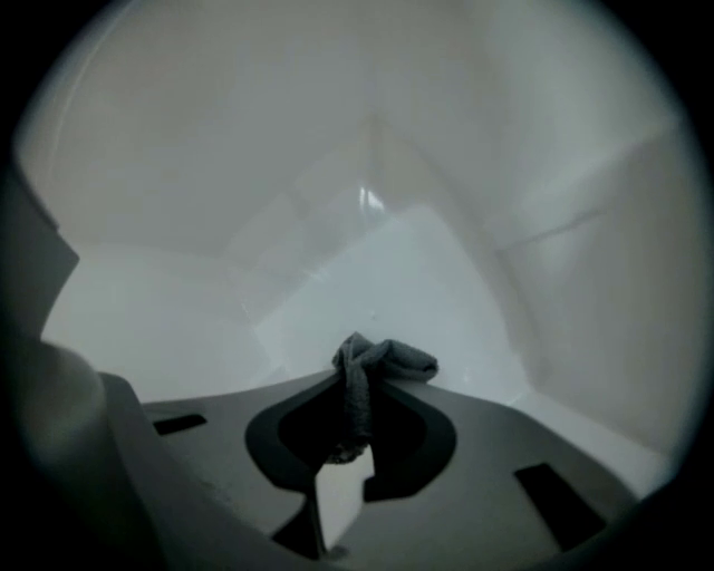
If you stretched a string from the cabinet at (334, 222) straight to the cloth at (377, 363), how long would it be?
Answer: 0.110 m
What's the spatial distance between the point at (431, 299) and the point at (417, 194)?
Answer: 0.077 m
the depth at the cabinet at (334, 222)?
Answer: 0.130 m
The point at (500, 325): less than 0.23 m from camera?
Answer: yes
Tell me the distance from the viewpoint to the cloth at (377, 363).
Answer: 0.105 m
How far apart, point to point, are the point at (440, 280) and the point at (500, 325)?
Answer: 0.057 m
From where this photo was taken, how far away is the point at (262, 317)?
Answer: 0.143 m
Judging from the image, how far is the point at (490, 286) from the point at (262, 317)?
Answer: 0.188 m
